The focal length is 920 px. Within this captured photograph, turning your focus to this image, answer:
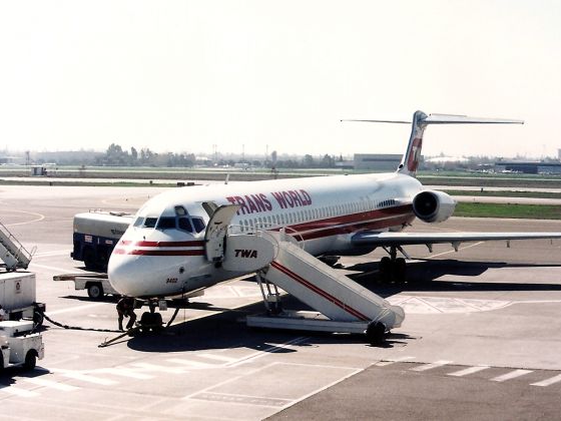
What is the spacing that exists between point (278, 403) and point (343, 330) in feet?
25.8

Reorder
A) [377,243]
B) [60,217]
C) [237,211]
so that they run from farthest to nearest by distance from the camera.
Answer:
[60,217] → [377,243] → [237,211]

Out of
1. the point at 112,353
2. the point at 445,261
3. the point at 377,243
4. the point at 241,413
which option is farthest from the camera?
the point at 445,261

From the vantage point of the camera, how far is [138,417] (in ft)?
60.8

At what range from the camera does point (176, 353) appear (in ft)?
81.7

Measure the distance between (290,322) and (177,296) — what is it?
11.4 ft

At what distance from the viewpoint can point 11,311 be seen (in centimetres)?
2786

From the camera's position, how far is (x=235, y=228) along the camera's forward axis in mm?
30074

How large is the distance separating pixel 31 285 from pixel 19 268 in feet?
48.5

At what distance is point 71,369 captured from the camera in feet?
75.0

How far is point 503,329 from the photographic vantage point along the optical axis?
94.1 feet

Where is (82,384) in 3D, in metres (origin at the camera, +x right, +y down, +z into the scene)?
(-4.57, 4.02, 21.33)

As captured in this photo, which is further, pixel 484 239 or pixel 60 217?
pixel 60 217

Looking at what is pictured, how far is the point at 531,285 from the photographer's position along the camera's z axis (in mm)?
38858

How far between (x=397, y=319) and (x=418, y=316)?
4.00m

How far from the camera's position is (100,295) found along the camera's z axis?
34.7 m

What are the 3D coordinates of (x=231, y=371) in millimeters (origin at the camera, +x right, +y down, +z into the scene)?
(-1198, 3964, 22729)

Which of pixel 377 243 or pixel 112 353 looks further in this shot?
pixel 377 243

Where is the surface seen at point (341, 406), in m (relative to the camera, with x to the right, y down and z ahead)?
(1.28, 4.12, 19.38)

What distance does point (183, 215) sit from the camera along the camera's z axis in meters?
28.2

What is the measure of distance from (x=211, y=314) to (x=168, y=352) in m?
6.61

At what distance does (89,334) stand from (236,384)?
785cm

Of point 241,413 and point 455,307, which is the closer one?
point 241,413
